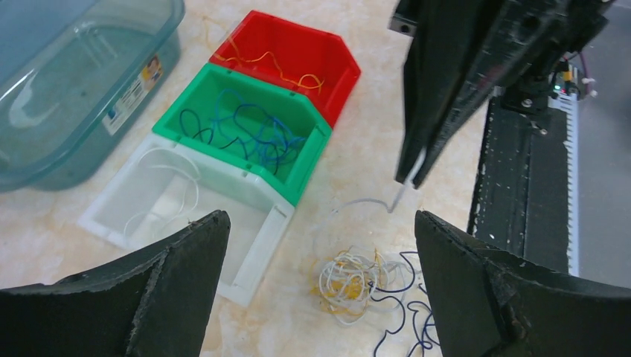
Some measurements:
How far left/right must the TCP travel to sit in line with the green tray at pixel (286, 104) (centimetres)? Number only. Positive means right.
-4.4

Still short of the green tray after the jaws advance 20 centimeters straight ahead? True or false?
True.

